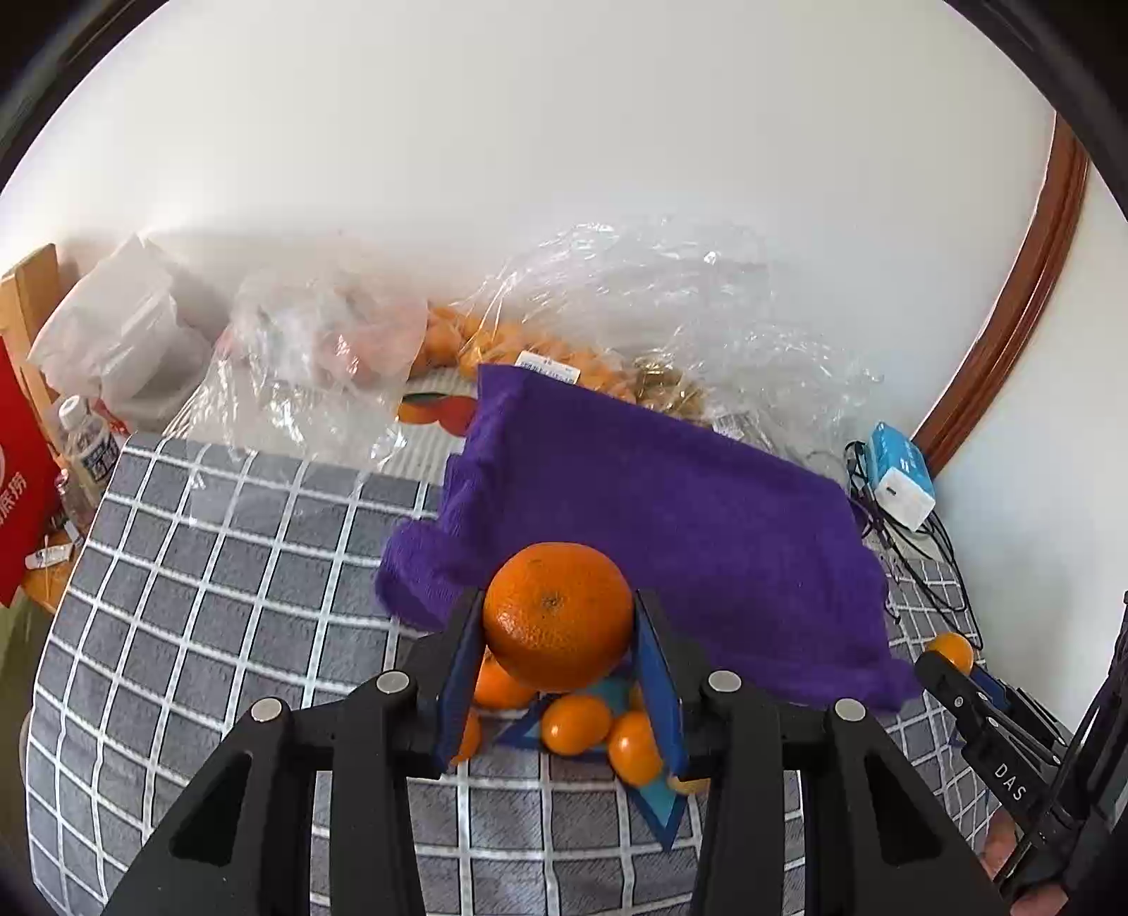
### Estimate the big orange located at [558, 615]'s real width, not how big it looks in the image.
3.8 cm

### Which sits in front relative to the camera, the purple towel located at [753, 554] or the big orange located at [558, 615]?
the big orange

